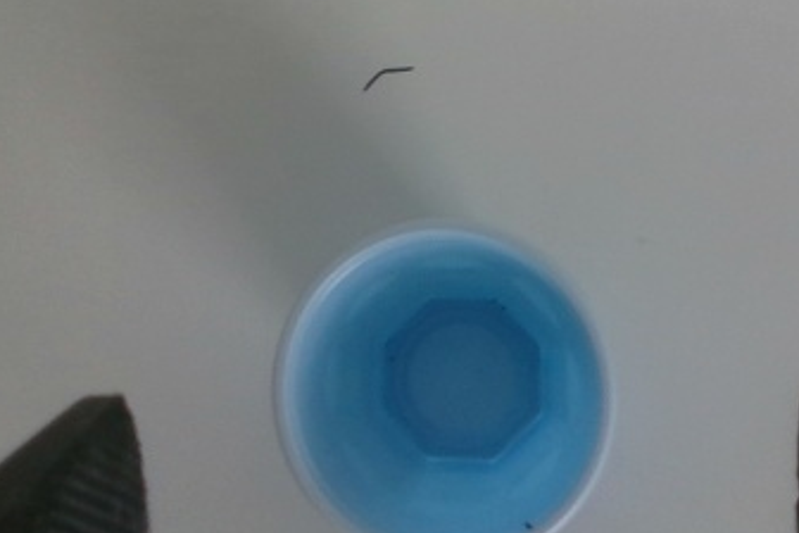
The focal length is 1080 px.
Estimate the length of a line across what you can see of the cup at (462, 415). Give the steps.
True span ~ 7.2 cm
Endpoints: (324, 277), (566, 519)
Span in the image = sqrt((566 - 324)**2 + (519 - 277)**2) = 342 px
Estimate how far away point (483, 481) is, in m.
0.28
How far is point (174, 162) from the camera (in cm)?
32.9
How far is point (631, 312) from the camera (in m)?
0.31
